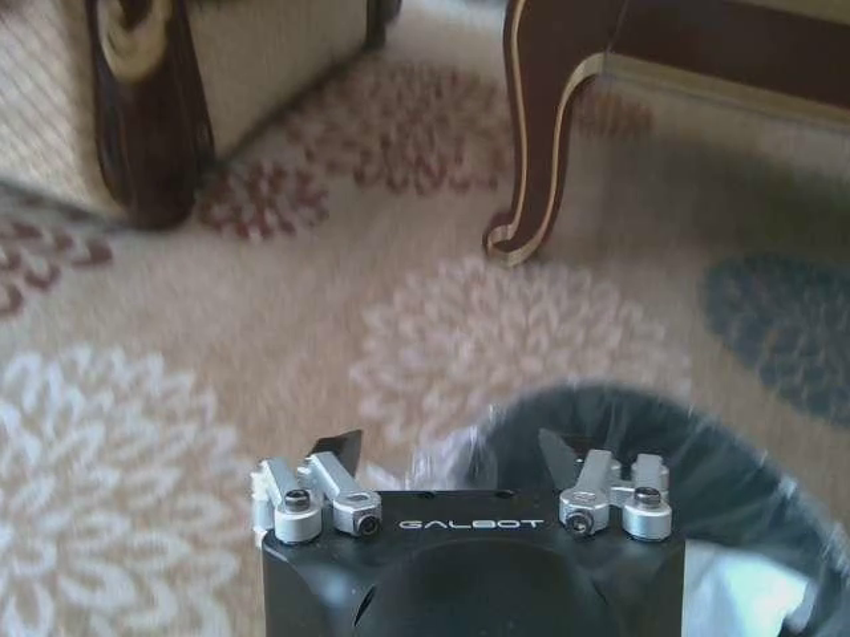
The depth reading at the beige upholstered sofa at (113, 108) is 0.605 meters.
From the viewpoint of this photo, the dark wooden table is 0.528 meters away.
